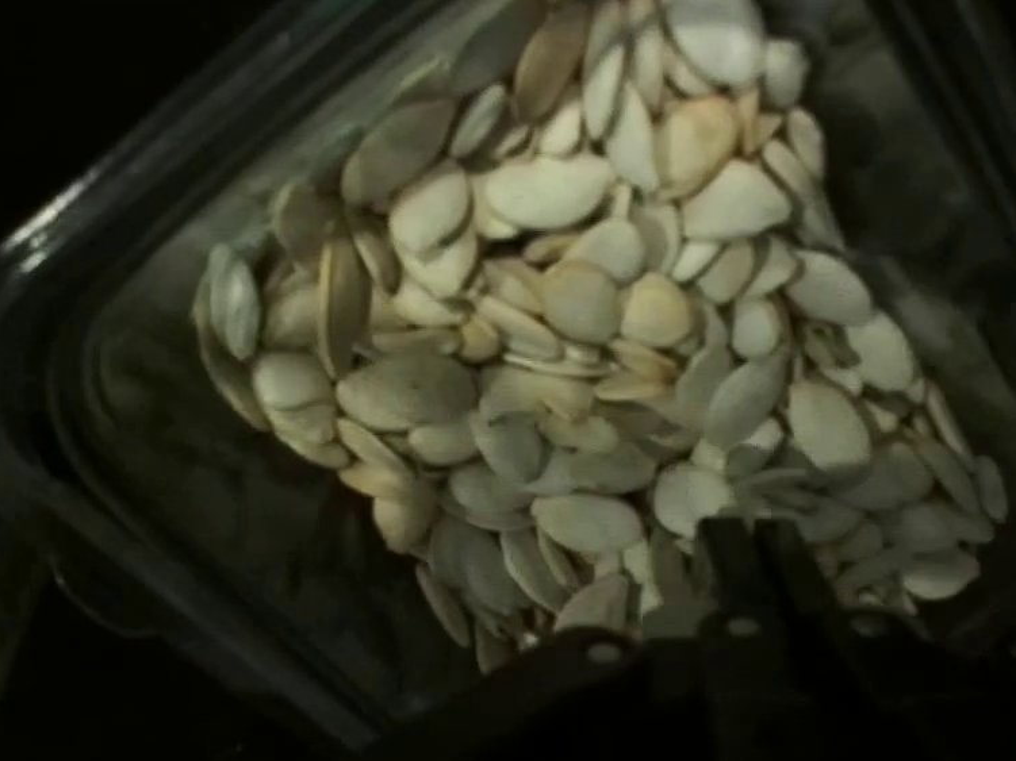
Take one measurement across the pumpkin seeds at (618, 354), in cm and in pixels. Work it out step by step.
Real size ≈ 9.7 cm
Edge pixels: (344, 483), (847, 248)
Size in the image = √((847 - 344)² + (483 - 248)²) = 555 px
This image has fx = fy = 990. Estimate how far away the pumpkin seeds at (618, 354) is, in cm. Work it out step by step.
Depth = focal length × real size / size in the image = 990 × 9.7 / 555 = 17.3 cm
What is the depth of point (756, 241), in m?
0.162
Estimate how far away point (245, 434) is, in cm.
16.5
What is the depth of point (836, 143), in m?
0.153
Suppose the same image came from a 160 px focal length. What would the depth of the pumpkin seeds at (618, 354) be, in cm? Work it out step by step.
Depth = focal length × real size / size in the image = 160 × 9.7 / 555 = 2.8 cm
